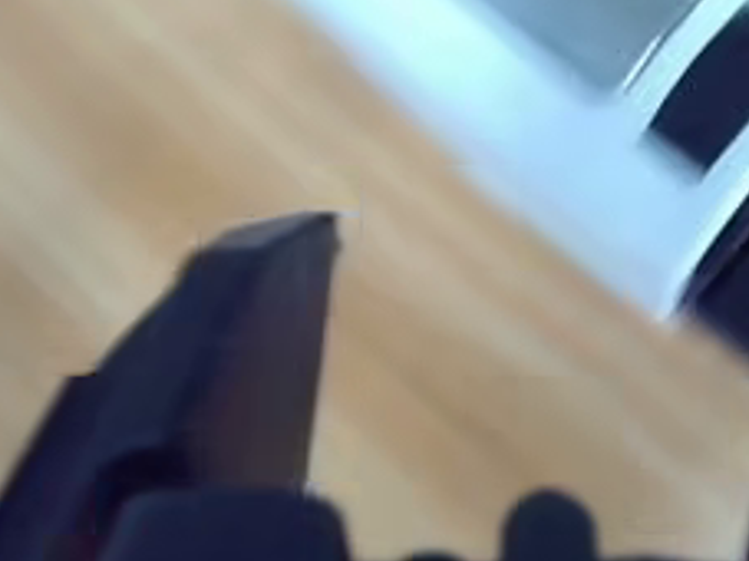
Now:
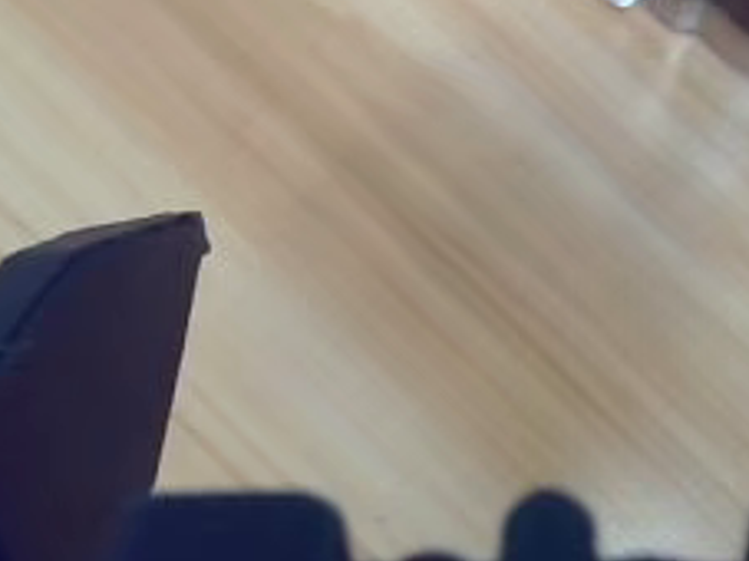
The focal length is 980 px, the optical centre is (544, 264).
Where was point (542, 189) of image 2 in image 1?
[623, 468]
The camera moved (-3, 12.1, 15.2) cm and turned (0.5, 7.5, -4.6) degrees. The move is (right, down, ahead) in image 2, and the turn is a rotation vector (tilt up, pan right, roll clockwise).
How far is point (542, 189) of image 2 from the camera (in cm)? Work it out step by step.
Match in image 1: (623, 468)
Lens distortion: small
With the camera's turn undone = (623, 468) rotated by (-0.5, -7.5, 4.6) degrees = (478, 477)
Disparity in y = 477 - 189 = 288 px
Pixels from centre = 477 - 264 = 213 px
Depth = (focal length · move down - pixels from centre · move ahead) / disparity = (980 · 12.1 - 213 · 15.2) / 288 = (11858 - 3237.6) / 288 = 8620.4 / 288 = 29.9 cm
